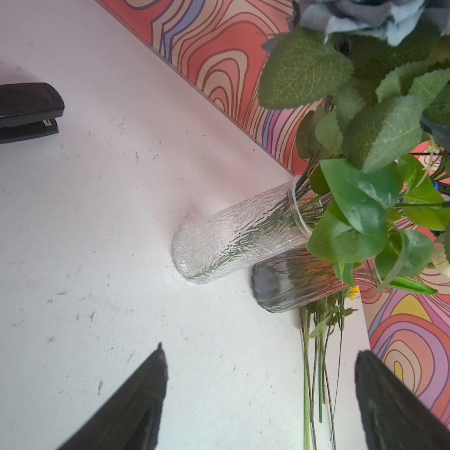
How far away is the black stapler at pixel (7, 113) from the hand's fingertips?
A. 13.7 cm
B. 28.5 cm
B
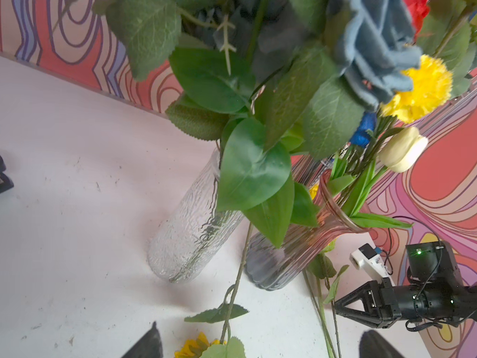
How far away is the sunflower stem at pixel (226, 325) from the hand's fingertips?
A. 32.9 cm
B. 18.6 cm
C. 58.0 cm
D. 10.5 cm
B
